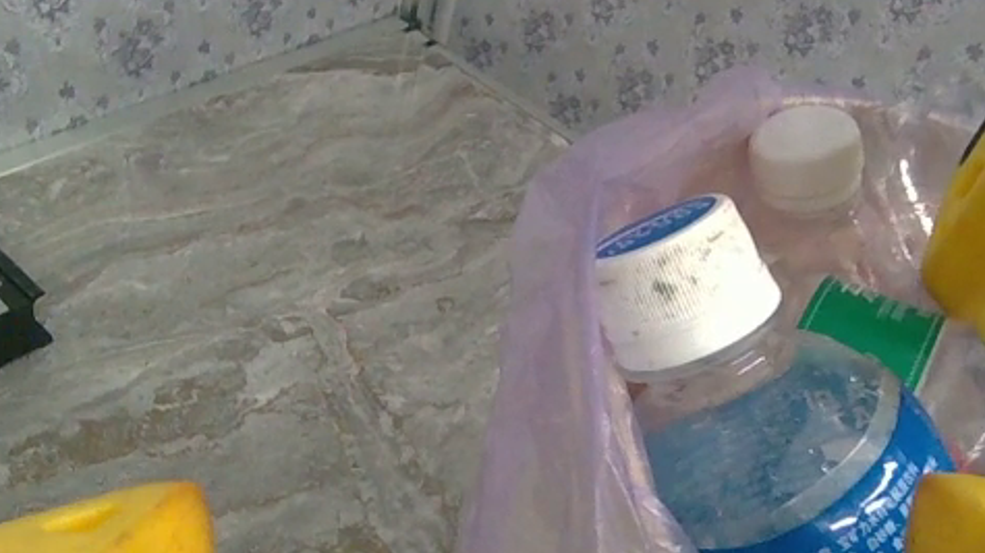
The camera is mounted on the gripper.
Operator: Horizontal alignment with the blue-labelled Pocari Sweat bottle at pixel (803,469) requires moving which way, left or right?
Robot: right
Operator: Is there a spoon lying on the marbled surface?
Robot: No, there is no spoon on the marbled surface.
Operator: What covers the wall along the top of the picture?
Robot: It is covered in pale wallpaper with a floral pattern.
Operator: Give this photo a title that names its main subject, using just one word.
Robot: Bottles
